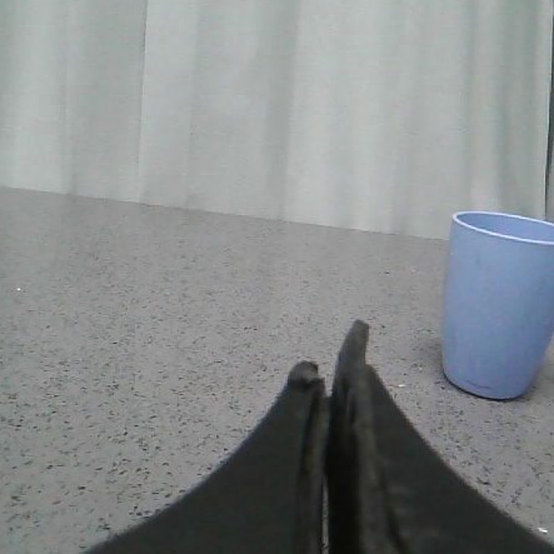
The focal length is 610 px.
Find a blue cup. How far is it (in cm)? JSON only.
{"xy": [512, 264], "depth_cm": 34.3}
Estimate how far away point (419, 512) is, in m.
0.070
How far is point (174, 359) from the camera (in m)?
0.381
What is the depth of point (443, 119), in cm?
75.7
